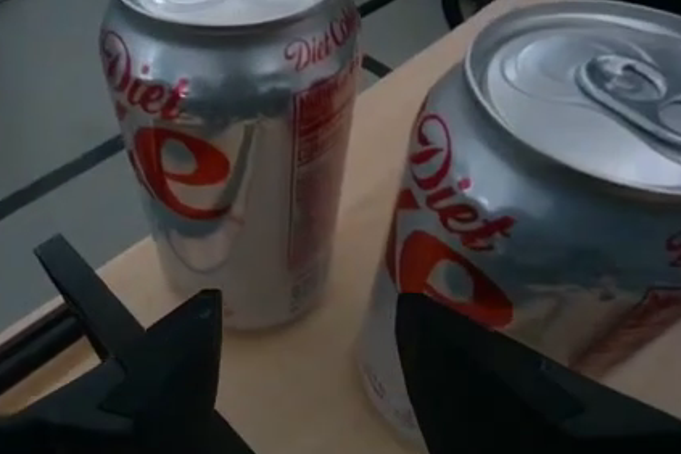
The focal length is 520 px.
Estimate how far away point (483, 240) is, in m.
0.101
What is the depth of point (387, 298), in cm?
14.0
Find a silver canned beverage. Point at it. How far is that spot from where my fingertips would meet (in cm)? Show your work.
Where the fingertips would meet: pixel (314, 318), depth ≈ 11.0 cm
Silver canned beverage: pixel (232, 21), depth ≈ 10.5 cm
Ahead = object depth - fingertip depth = 10.5 - 11.0 = -0.5 cm
Right of the fingertips ≈ -1.7 cm
Down from the fingertips ≈ -6.1 cm
Distance = √(ahead² + right² + down²) = √((-0.5)² + (-1.7)² + (-6.1)²) = 6.4 cm
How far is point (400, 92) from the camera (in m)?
0.283
